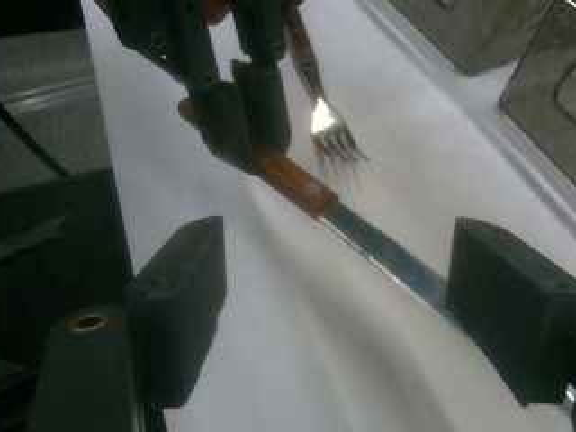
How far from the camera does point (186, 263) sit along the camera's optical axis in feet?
0.25

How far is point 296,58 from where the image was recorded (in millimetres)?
289

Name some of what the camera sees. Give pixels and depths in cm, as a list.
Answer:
- blade [384,258]: 14.7 cm

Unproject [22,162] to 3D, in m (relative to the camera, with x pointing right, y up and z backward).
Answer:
(-0.717, 0.144, -1.078)

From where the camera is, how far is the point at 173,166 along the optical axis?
234mm

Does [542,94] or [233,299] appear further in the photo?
[542,94]

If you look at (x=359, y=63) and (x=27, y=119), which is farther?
(x=27, y=119)

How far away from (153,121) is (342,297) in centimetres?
16.5

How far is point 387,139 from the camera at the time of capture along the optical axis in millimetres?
247

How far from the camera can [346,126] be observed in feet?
0.82

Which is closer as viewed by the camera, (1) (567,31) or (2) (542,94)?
(1) (567,31)

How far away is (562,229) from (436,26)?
0.17 metres

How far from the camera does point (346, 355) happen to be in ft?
0.58

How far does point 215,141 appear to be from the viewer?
16.3 centimetres

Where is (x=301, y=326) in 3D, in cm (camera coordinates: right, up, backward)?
(0.6, -5.2, -18.3)

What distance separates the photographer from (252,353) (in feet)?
0.58

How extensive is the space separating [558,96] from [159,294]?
9.66 inches

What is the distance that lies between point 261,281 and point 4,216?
29.3 centimetres
